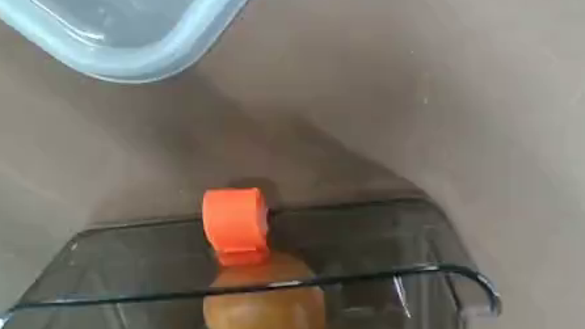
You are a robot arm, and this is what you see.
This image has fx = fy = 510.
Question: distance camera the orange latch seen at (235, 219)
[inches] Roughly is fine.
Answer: 5 in.

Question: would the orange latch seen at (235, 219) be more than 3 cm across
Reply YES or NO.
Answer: NO.

